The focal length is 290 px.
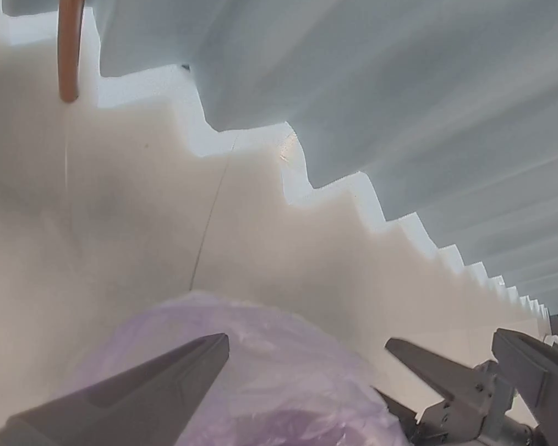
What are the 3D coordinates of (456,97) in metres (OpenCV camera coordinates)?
(0.207, -0.151, 0.276)

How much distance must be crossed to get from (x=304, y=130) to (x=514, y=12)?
1.275 feet

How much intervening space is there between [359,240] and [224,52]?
1.442 feet

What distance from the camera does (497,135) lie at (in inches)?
14.96

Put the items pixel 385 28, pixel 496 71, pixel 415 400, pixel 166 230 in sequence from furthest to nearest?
pixel 415 400 → pixel 166 230 → pixel 385 28 → pixel 496 71

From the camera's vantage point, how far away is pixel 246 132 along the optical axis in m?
0.533

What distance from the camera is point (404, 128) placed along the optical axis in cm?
34.6

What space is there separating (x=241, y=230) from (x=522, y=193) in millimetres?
587

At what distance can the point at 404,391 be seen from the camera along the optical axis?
0.510 metres

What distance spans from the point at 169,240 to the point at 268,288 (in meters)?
0.163

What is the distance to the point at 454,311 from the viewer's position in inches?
28.00

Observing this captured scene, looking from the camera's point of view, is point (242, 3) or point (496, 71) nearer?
point (496, 71)

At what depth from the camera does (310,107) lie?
0.478 m

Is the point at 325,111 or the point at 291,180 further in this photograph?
the point at 291,180

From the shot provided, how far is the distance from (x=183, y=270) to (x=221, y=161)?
0.633 feet

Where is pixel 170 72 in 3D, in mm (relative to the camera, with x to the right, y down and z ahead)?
(-209, -263, 479)

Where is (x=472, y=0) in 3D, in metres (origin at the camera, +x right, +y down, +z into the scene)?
(0.220, -0.272, 0.228)

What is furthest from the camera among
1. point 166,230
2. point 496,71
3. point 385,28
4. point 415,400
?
point 415,400

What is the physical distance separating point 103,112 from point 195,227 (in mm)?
227

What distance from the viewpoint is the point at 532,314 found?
1146 mm

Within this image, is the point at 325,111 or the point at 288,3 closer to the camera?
the point at 288,3

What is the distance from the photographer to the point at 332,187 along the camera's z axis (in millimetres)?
609

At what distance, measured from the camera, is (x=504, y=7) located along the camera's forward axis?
208 millimetres
